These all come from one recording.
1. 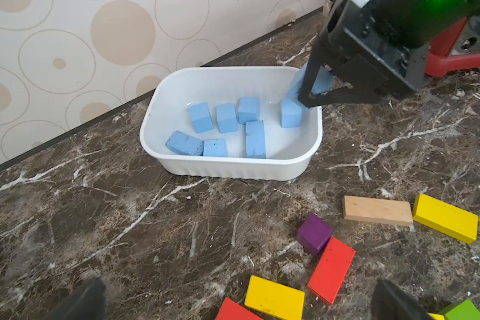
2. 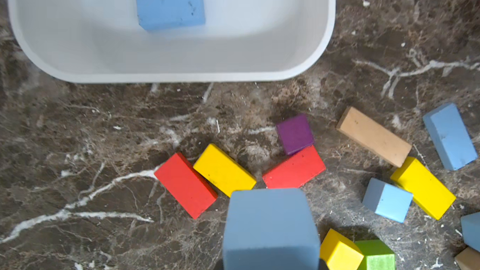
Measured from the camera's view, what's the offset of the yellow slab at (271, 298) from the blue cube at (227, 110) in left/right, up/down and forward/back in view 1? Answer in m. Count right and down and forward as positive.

[0.054, 0.200, -0.135]

